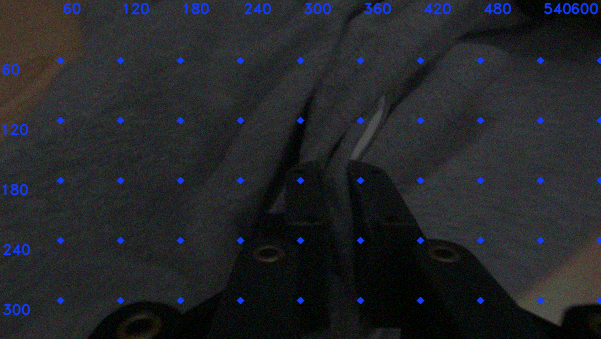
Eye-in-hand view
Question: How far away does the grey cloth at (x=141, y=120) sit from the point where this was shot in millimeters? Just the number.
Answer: 126

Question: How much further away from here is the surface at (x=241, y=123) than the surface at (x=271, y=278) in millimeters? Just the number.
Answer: 68

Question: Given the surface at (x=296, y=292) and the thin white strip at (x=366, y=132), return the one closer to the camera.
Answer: surface at (x=296, y=292)

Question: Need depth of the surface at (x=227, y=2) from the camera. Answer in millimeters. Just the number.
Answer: 166

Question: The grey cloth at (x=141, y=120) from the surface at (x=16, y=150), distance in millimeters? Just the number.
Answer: 37

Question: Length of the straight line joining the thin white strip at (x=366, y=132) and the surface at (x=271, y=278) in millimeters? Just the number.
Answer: 57

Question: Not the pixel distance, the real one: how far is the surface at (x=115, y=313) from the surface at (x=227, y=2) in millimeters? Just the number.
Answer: 144

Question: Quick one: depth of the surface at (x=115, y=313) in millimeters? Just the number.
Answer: 60

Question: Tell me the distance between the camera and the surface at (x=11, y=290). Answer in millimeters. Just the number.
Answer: 93

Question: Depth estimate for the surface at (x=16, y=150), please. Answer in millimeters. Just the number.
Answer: 112

